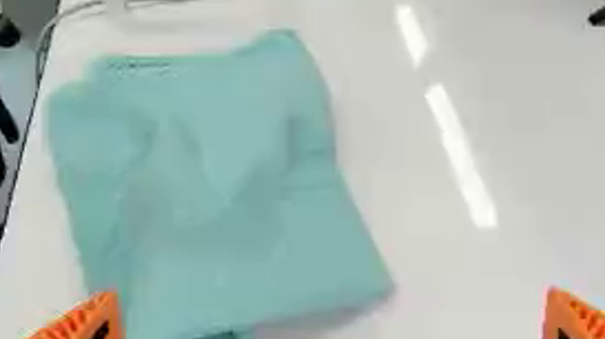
From the viewpoint of this photo, the green towel is 12.2 in away.
In reality, the green towel is 6.1 in wide.
